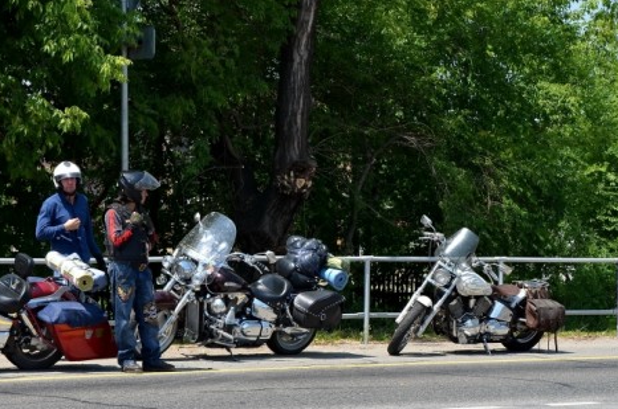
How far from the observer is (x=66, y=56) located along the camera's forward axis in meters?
17.1

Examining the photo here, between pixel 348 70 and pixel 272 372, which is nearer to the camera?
pixel 272 372

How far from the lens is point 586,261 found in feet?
67.2

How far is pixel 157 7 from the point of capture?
22.3m

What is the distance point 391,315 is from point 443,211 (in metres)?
6.25

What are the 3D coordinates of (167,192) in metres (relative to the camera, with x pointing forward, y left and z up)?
(24.69, 2.32, 0.20)

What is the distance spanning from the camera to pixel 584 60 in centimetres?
3861

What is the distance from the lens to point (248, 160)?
82.6ft

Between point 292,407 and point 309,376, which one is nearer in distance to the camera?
point 292,407

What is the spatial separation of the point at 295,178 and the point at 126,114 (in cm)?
588

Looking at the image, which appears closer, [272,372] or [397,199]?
[272,372]

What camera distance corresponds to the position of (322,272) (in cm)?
1701

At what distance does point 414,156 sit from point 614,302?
4.82 metres

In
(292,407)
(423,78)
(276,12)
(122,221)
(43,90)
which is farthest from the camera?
(423,78)

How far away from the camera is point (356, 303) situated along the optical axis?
83.5 ft

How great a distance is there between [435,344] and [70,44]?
19.5ft

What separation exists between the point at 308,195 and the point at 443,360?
26.3ft

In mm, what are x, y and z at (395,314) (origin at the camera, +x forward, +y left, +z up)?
(19656, -1136, -1440)

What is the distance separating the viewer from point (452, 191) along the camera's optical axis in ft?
84.6

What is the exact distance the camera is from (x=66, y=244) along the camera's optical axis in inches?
588

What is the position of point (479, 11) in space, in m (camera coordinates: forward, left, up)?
(28.41, -3.20, 3.63)

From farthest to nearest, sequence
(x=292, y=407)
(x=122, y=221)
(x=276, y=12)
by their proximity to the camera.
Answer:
(x=276, y=12) > (x=122, y=221) > (x=292, y=407)

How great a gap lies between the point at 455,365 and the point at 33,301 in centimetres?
462
